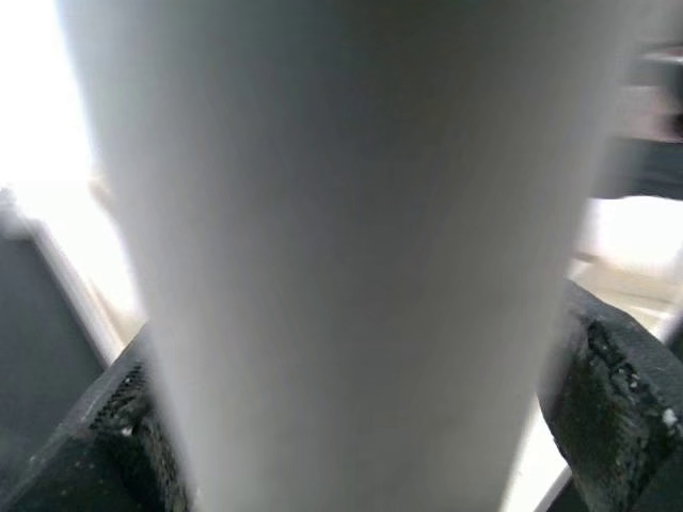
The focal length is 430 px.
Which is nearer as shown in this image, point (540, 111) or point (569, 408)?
point (540, 111)

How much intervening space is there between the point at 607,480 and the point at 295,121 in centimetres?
6.8

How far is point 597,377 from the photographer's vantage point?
0.066 m

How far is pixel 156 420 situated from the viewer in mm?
64

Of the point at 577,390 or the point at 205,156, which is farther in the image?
the point at 577,390

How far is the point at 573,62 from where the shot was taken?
0.140ft

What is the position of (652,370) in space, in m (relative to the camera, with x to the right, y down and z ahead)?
(0.043, 0.017, 0.061)

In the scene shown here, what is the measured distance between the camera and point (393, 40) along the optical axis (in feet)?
0.127

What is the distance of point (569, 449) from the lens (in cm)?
7.3

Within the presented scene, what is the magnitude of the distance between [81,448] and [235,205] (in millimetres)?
40

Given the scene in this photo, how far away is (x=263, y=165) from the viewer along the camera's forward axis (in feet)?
0.149

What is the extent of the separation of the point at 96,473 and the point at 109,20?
0.181ft

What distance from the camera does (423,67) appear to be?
0.040 metres

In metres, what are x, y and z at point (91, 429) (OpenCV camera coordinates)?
(-0.035, 0.024, 0.060)

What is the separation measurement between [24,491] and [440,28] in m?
0.071

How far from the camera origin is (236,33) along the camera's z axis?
41 mm

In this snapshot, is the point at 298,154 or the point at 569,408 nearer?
the point at 298,154
